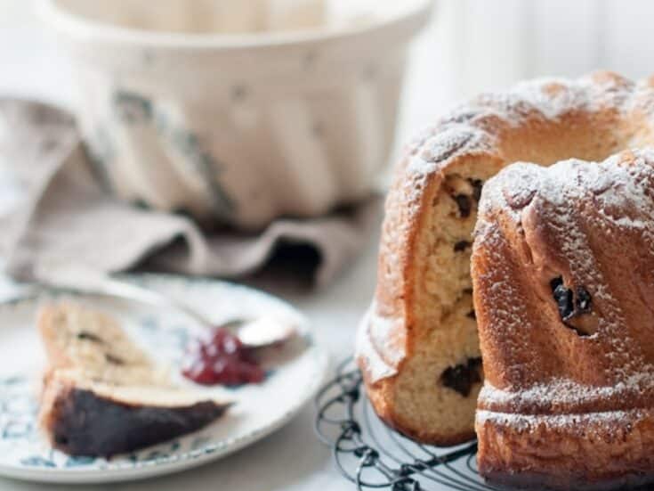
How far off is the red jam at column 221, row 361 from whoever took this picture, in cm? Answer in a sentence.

The depth of the red jam at column 221, row 361 is 86.8 cm.

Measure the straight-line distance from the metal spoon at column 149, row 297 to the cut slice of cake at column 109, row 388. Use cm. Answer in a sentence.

A string stretched from the metal spoon at column 149, row 297 to the cut slice of cake at column 109, row 388 would measure 14.0 cm.

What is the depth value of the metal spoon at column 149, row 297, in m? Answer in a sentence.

Looking through the camera, the metal spoon at column 149, row 297 is about 0.939 m away.

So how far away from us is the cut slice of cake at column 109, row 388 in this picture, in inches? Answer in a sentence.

The camera sees the cut slice of cake at column 109, row 388 at a depth of 31.7 in.

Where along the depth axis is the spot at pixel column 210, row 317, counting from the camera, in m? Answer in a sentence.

From where the picture was taken, the spot at pixel column 210, row 317 is about 0.929 m away.

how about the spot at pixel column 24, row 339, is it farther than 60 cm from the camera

Yes.

